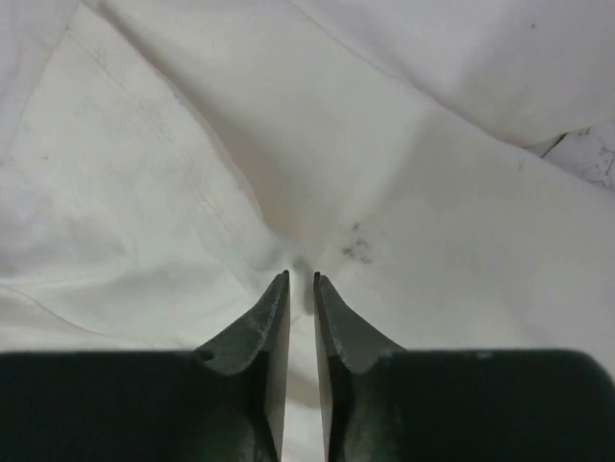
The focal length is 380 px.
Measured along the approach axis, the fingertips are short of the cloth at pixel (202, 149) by 7.4 centimeters.
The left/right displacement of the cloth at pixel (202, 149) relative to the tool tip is 5.0 centimeters left.
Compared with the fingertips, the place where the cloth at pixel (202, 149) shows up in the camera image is higher.
